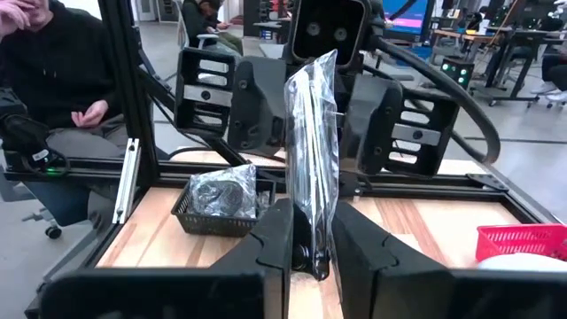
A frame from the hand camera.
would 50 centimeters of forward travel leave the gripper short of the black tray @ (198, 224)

No.

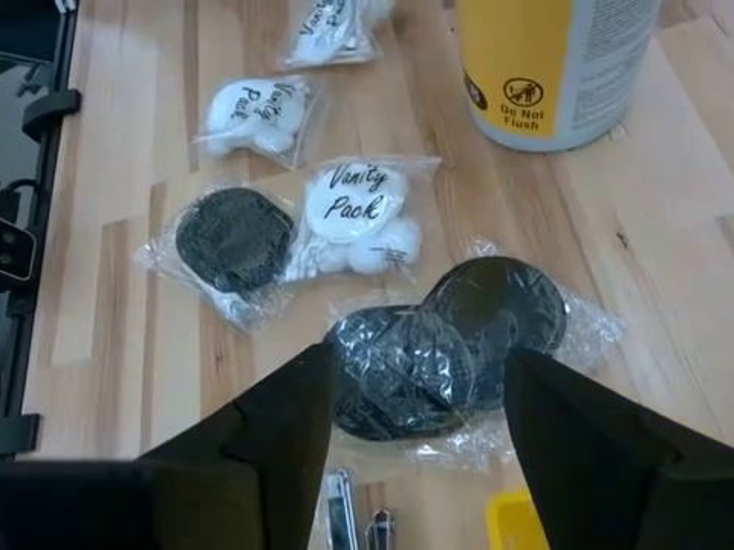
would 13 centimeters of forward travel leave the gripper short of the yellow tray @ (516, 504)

No.

